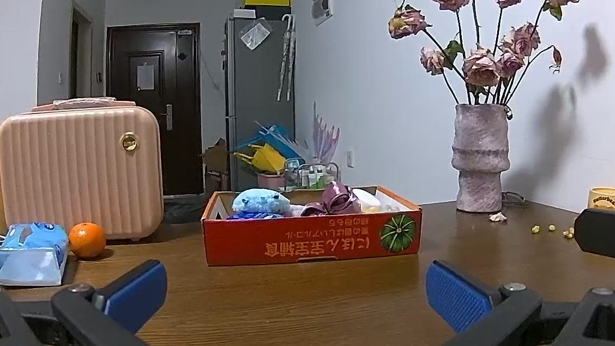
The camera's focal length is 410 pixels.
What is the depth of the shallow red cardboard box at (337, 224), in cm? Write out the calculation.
Physical size ≈ 32.3 cm
Edge pixels: (202, 229), (421, 221)
Size in pixels = √((421 − 202)² + (229 − 221)²) = 219 px
Distance from the camera = focal length × physical size / size in pixels = 410 × 32.3 / 219 = 60.5 cm
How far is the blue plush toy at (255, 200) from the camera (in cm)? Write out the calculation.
Physical size ≈ 9.0 cm
Edge pixels: (234, 199), (289, 203)
Size in pixels = √((289 − 234)² + (203 − 199)²) = 55 px
Distance from the camera = focal length × physical size / size in pixels = 410 × 9.0 / 55 = 67.1 cm
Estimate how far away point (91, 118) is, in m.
0.622
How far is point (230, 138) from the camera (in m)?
3.319
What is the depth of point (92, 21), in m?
3.893
